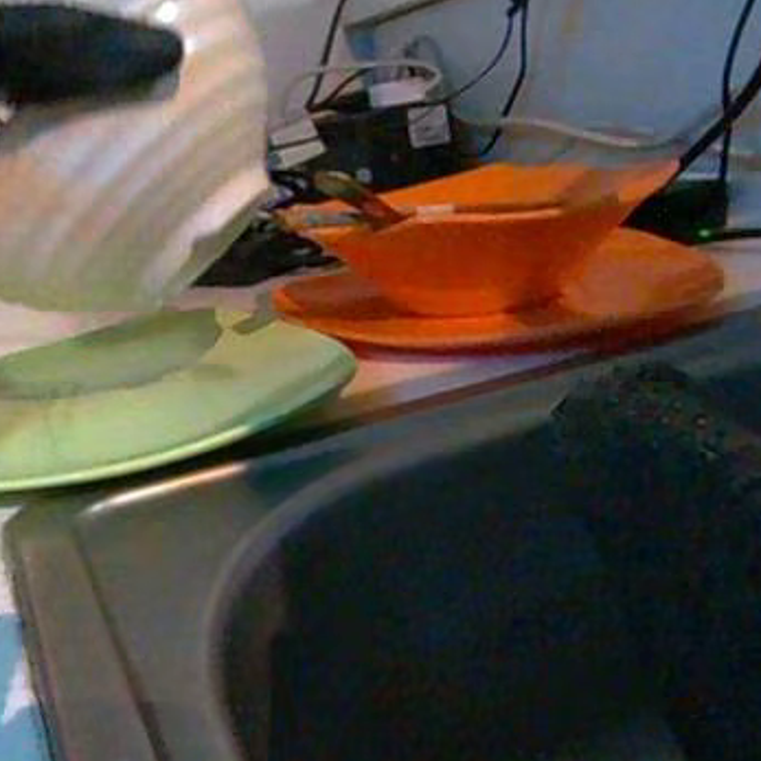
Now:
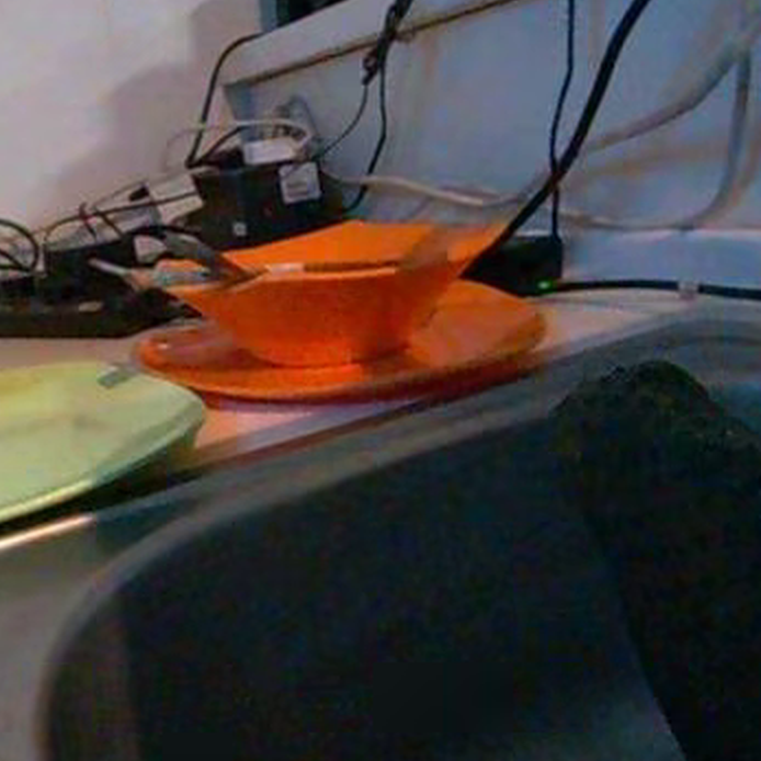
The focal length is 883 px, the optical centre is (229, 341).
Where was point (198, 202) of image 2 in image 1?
[320, 148]
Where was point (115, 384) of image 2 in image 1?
[251, 332]
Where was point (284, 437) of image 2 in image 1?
[439, 388]
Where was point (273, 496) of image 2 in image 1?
[434, 450]
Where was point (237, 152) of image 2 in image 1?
[362, 95]
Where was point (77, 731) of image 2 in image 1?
[248, 687]
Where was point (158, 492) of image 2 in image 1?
[312, 442]
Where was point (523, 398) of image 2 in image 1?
[703, 352]
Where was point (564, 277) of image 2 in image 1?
[730, 224]
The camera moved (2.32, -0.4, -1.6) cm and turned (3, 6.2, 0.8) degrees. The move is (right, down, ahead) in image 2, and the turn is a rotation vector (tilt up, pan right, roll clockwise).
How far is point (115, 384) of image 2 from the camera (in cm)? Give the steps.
Same point in image 1: (251, 332)
Lens distortion: small
Without the rotation = (251, 332) rotated by (-3, -6.2, -0.8) degrees = (155, 379)
Disparity in x = 155 - 115 = 40 px
Pixels from centre = 155 - 229 = -74 px
Depth = (focal length × move right - pixels from centre × move ahead) / disparity = (883 × 2.32 - (-74) × (-1.6)) / 40 = (2048.56 - 118.4) / 40 = 1930.16 / 40 = 48.3 cm
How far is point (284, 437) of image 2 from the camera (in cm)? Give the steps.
Same point in image 1: (439, 388)
Lens distortion: small
Without the rotation = (439, 388) rotated by (-3, -6.2, -0.8) degrees = (342, 431)
Disparity in x = 342 - 284 = 58 px
Pixels from centre = 342 - 229 = 113 px
Depth = (focal length × move right - pixels from centre × move ahead) / disparity = (883 × 2.32 - 113 × (-1.6)) / 58 = (2048.56 - (-180.8)) / 58 = 2229.36 / 58 = 38.4 cm
